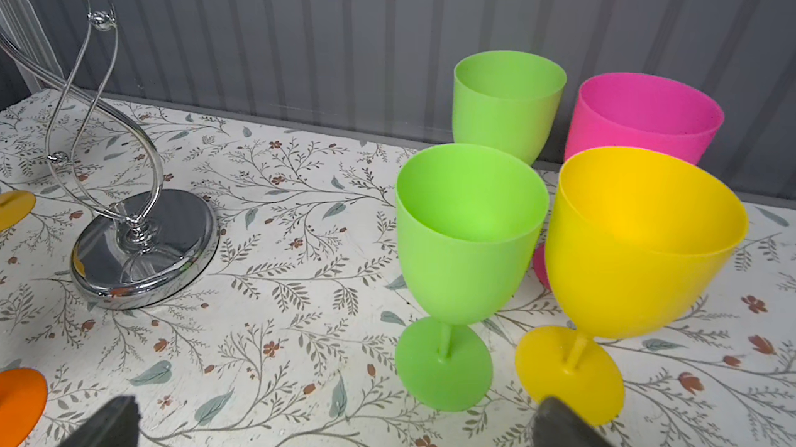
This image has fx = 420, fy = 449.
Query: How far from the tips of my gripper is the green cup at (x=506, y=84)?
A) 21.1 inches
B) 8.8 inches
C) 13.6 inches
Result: C
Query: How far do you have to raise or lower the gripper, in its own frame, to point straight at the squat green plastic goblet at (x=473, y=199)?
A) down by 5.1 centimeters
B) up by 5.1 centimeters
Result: A
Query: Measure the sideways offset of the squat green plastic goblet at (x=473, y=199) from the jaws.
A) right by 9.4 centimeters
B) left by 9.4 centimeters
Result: A
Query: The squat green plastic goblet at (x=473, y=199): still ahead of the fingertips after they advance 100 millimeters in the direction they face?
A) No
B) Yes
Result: B
